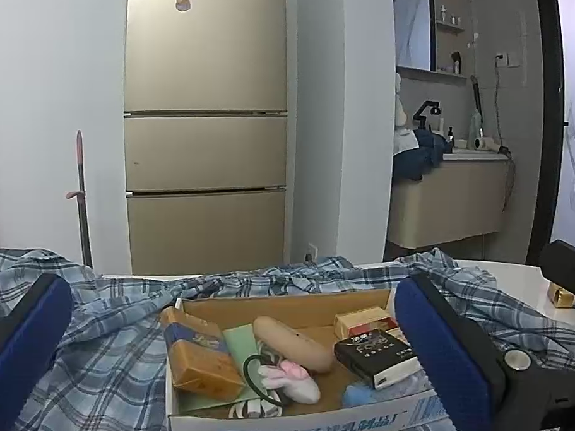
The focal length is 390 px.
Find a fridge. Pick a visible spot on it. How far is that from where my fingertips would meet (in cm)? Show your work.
Where the fingertips would meet: at (234, 264), depth ~ 13.1 cm
Fridge: at (204, 129), depth ~ 121.2 cm
Ahead = object depth - fingertip depth = 121.2 - 13.1 = 108.1 cm
Right of the fingertips ~ -9.5 cm
Down from the fingertips ~ -14.2 cm
Distance = sqrt(ahead**2 + right**2 + down**2) = sqrt(108.1**2 + (-9.5)**2 + (-14.2)**2) = 109.4 cm
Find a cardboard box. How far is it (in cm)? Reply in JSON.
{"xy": [306, 425], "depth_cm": 20.9}
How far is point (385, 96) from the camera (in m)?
1.432
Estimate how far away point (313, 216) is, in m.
1.673
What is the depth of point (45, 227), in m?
1.595
